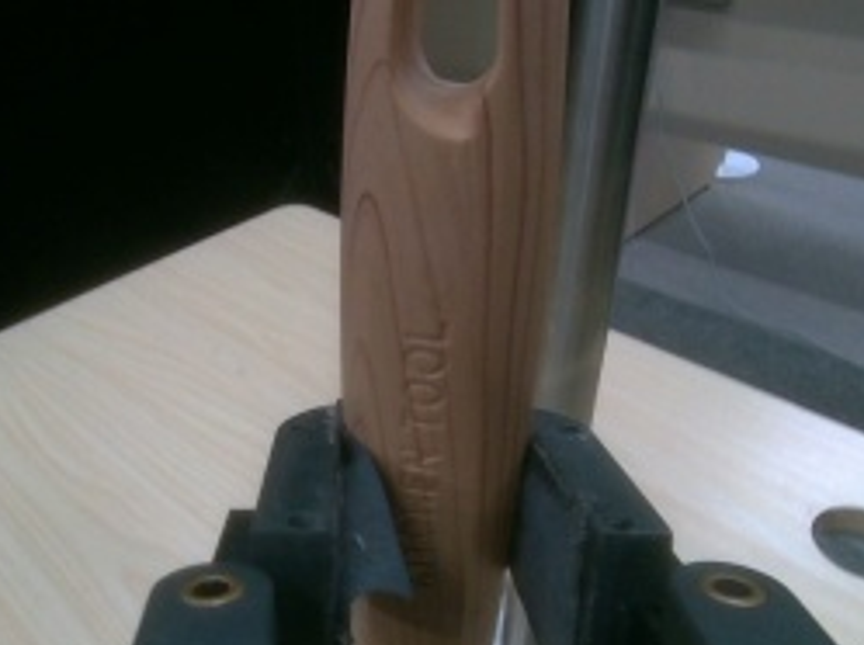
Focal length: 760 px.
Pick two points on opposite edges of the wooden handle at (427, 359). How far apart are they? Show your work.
True span ≈ 2.2 cm
Opposite edges: (346, 355), (533, 366)
Span in the image = sqrt((533 - 346)^2 + (366 - 355)^2) = 187 px
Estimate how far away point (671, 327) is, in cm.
178.6
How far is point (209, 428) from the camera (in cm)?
46.6
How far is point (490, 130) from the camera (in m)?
0.075
